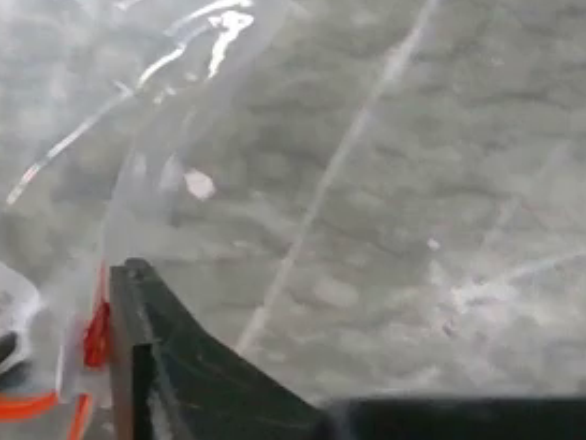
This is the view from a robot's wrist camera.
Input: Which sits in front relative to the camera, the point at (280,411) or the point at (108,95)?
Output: The point at (280,411).
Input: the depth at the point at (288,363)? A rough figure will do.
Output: 227 mm.
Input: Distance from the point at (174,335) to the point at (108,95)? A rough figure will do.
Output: 134 mm.
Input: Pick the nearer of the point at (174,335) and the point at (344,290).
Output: The point at (174,335).
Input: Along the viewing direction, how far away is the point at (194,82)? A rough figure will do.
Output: 217 mm.
